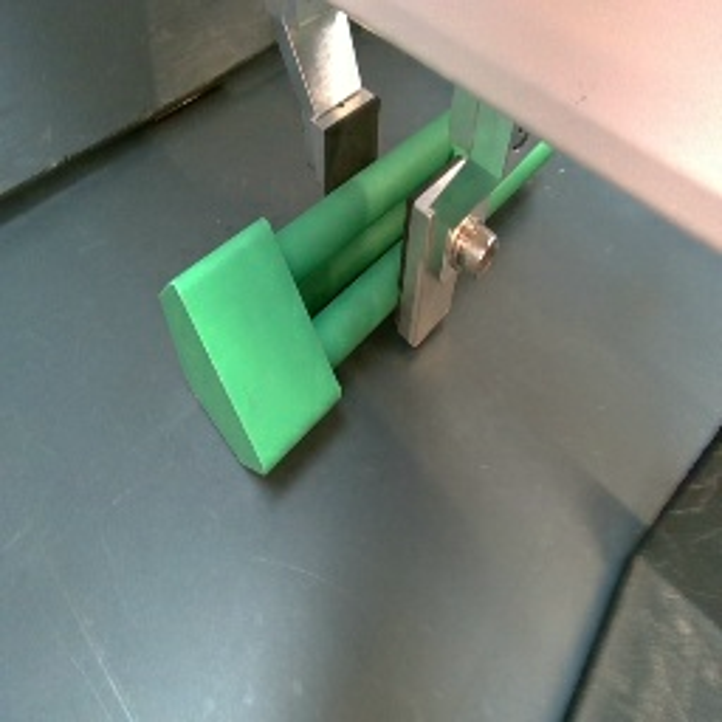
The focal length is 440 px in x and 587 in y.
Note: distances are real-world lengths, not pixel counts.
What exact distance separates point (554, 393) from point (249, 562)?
0.099m

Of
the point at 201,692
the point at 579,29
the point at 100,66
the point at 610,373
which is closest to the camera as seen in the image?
the point at 579,29

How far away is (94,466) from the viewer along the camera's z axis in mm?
120

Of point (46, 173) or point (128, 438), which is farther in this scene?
point (46, 173)

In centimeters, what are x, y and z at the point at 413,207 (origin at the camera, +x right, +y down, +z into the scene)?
(1.6, -3.1, 11.8)

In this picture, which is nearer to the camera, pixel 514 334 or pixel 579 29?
pixel 579 29

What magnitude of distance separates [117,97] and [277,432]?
0.441 feet

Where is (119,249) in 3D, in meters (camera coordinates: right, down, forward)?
(-0.083, -0.031, 0.157)

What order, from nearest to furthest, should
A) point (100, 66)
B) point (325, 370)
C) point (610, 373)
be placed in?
point (325, 370), point (610, 373), point (100, 66)

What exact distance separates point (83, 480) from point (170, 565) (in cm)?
3.2

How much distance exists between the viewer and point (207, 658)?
101 millimetres

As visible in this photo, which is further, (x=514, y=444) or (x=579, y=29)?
(x=514, y=444)

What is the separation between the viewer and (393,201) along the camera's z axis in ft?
0.470

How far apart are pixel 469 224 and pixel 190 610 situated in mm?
104

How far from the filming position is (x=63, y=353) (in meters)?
0.136

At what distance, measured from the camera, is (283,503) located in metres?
0.119

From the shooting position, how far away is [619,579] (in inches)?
4.46

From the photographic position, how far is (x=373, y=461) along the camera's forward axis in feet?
0.412

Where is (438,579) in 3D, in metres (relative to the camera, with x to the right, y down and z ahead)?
(0.022, 0.041, 0.112)

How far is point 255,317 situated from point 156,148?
0.370 ft

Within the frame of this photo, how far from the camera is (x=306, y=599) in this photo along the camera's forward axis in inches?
4.25

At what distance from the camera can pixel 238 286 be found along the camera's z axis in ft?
0.345
